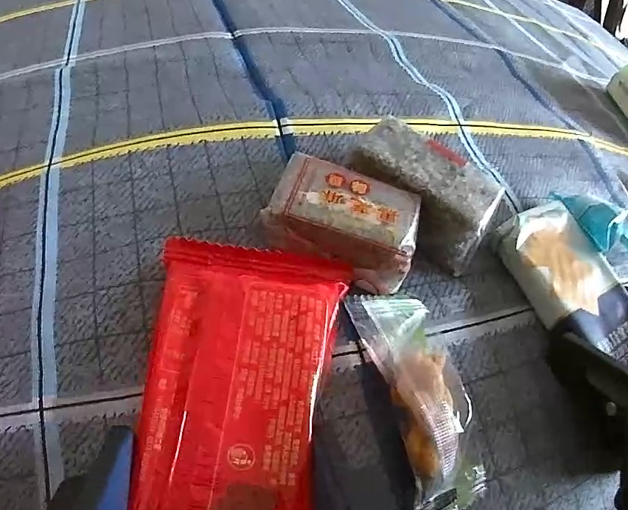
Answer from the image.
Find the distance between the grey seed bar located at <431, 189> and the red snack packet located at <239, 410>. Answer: 102 millimeters
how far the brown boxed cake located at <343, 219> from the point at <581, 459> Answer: 126 millimeters
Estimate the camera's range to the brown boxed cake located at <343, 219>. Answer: 150 millimeters
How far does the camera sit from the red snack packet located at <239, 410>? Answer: 114 millimeters
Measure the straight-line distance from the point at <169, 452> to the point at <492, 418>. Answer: 107 millimeters
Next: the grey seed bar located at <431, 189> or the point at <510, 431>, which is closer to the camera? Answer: the point at <510, 431>
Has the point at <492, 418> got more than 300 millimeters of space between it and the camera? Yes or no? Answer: no
